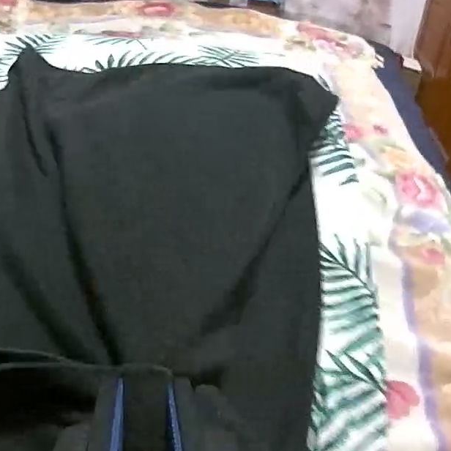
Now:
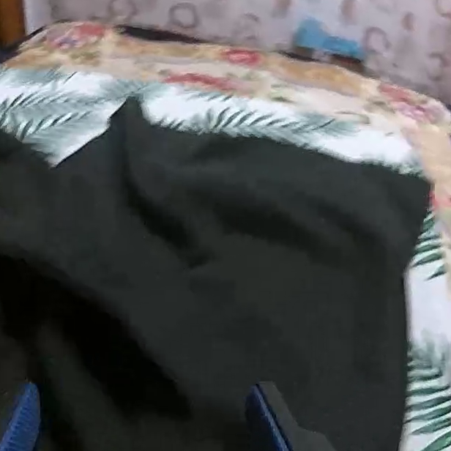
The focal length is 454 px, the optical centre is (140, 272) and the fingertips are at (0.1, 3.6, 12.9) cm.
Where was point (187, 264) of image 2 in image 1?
[85, 199]
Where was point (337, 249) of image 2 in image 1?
[239, 163]
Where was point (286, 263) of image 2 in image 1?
[187, 184]
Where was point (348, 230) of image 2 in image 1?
[250, 144]
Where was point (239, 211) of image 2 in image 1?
[138, 140]
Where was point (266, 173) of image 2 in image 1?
[164, 97]
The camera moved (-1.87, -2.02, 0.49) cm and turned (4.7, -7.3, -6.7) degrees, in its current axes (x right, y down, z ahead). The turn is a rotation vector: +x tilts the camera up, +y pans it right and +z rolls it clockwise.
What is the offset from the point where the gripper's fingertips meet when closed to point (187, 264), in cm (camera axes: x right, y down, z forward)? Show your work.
In image 1: (85, 199)
Lens distortion: small
With the camera's turn undone = (85, 199) rotated by (-4.7, 7.3, 6.7) degrees = (150, 235)
Parallax in x = 150 - 187 = -37 px
Pixels from centre = 150 - 140 = 10 px
Depth = (focal length * move right - pixels from centre * move ahead) / parallax = (454 * (-1.87) - 10 * 0.49) / (-37) = (-848.98 - 4.9) / (-37) = -853.88 / (-37) = 23.1 cm
Right of the camera = (x - centre x) * depth / focal length = (187 - 140) * 23.1 / 454 = 2.4 cm
Down from the camera = (y - centre y) * depth / focal length = (264 - 272) * 23.1 / 454 = -0.4 cm
Offset = (right, down, depth) - fingertips = (2.4, -0.4, 23.1) - (0.1, 3.6, 12.9) = (2.3, -4.0, 10.2) cm
Would closing now pinch that exact spot? no
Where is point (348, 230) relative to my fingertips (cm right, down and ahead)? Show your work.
In image 1: (250, 144)
Lens distortion: too large to triangulate
Estimated depth ≈ 24.3 cm
Right of the camera ≈ 12.1 cm
Down from the camera ≈ -2.4 cm
Offset = (right, down, depth) - fingertips = (12.1, -2.4, 24.3) - (0.1, 3.6, 12.9) = (12.0, -6.0, 11.4) cm
Would closing now pinch that exact spot? no
